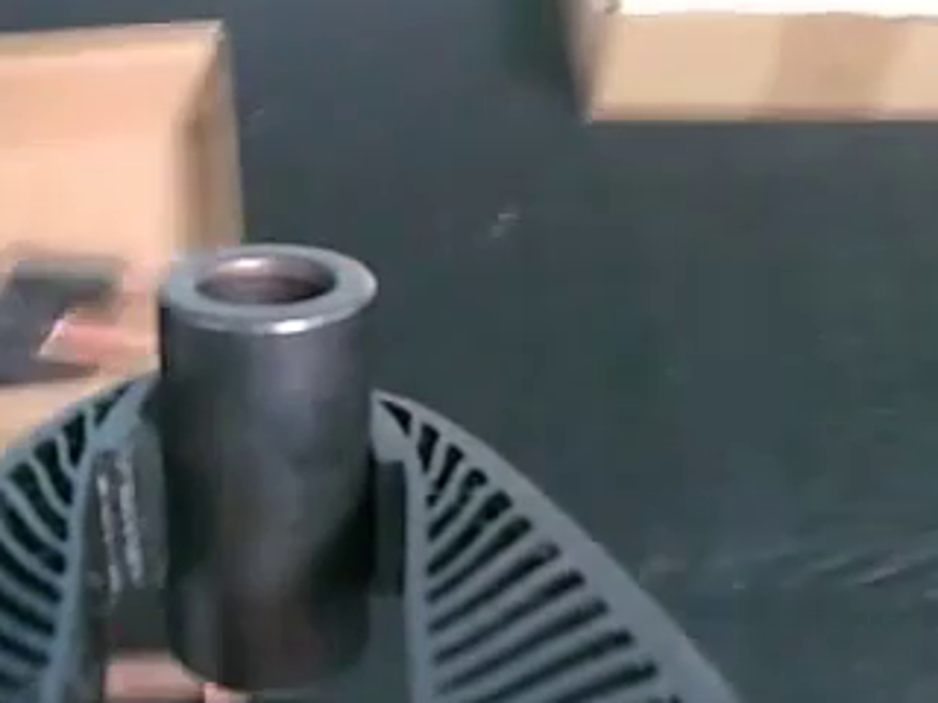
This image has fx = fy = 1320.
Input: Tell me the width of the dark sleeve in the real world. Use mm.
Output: 19
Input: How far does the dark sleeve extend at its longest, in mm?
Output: 42
